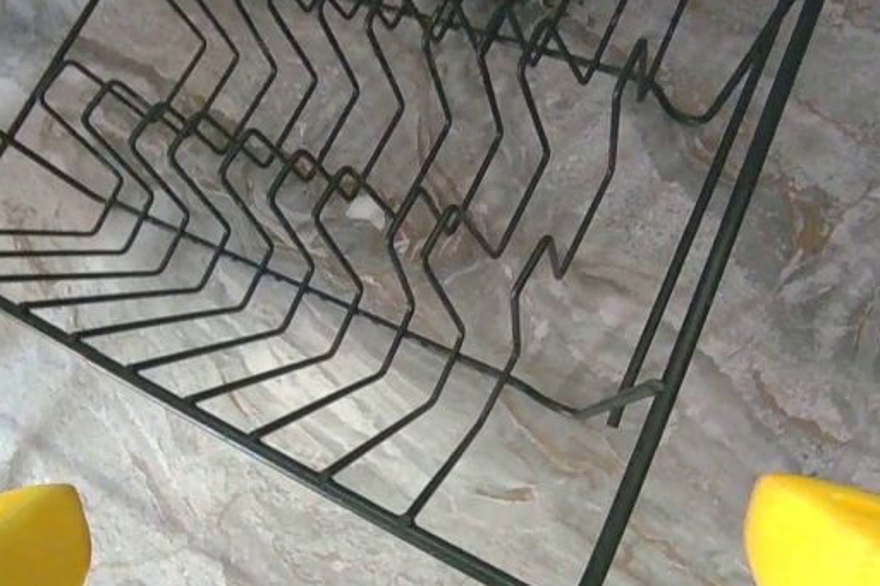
| fingertips → the dish rack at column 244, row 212 (inches) | 11 |
